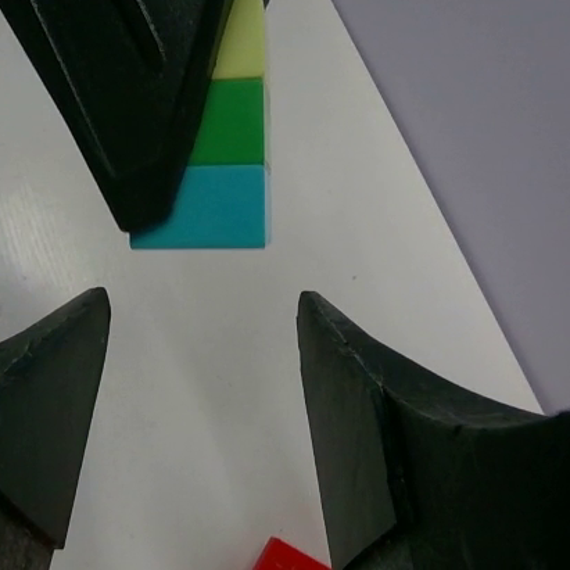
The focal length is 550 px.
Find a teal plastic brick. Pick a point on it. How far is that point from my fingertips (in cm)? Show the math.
Where the fingertips would meet: at (201, 302), depth ~ 14.9 cm
Teal plastic brick: at (219, 208), depth ~ 12.2 cm
Forward = object depth - fingertip depth = 12.2 - 14.9 = -2.7 cm
Right of the fingertips ~ 0.5 cm
Down from the fingertips ~ -2.4 cm
Total distance = sqrt(forward**2 + right**2 + down**2) = sqrt((-2.7)**2 + 0.5**2 + (-2.4)**2) = 3.6 cm
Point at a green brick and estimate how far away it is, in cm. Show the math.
Location: (232, 126)
Edge pixels: (227, 81), (227, 164)
Span in pixels = 164 - 81 = 83 px
Real span ~ 1.8 cm
Depth = focal length * real span / span in pixels = 550 * 1.8 / 83 = 11.9 cm
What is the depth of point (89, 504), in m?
0.37
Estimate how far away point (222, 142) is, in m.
0.12
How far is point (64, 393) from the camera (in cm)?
11.0
